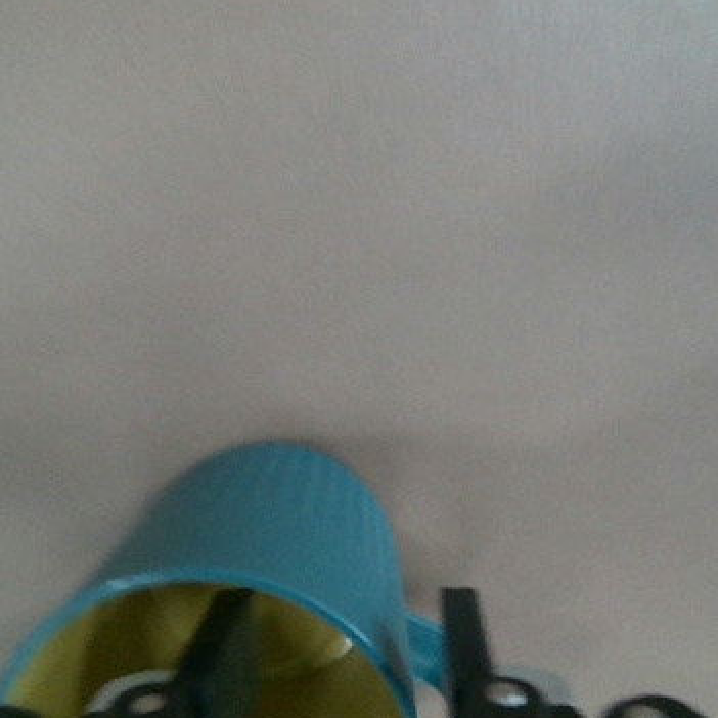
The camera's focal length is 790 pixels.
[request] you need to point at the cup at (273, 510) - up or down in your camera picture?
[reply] Up
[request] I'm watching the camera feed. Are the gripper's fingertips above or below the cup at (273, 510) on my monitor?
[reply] Below
